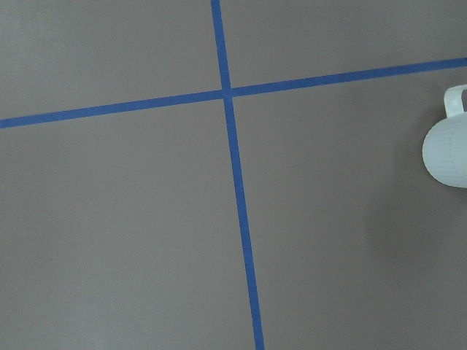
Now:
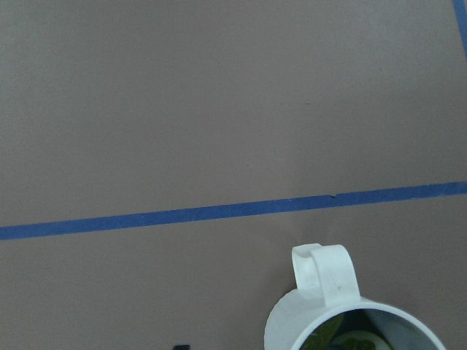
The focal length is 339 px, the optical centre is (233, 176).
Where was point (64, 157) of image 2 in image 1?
[277, 37]
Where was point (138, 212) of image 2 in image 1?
[332, 74]
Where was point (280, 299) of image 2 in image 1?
[432, 127]
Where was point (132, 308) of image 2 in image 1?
[333, 137]
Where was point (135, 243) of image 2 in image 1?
[332, 95]
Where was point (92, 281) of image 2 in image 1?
[305, 121]
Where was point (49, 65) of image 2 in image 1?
out of view
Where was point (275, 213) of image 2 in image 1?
[427, 71]
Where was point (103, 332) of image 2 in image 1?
[315, 152]
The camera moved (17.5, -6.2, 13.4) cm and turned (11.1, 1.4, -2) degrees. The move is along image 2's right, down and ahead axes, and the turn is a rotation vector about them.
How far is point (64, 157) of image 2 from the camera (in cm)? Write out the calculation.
Match in image 1: (277, 37)
Lens distortion: small
Corrected for the turn = (277, 37) rotated by (-11.1, -1.4, 2) degrees = (270, 111)
Shift in x = 270 − 64 = 206 px
Pixels from centre = 270 − 233 = 37 px
Depth = (focal length × move right − pixels from centre × move ahead) ÷ shift = (339 × 17.5 − 37 × 13.4) ÷ 206 = (5932.5 − 495.8) ÷ 206 = 5436.7 ÷ 206 = 26.4 cm
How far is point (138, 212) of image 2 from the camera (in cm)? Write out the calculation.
Match in image 1: (332, 74)
Lens distortion: small
Corrected for the turn = (332, 74) rotated by (-11.1, -1.4, 2) degrees = (322, 146)
Shift in x = 322 − 138 = 184 px
Pixels from centre = 322 − 233 = 89 px
Depth = (focal length × move right − pixels from centre × move ahead) ÷ shift = (339 × 17.5 − 89 × 13.4) ÷ 184 = (5932.5 − 1192.6) ÷ 184 = 4739.9 ÷ 184 = 25.8 cm
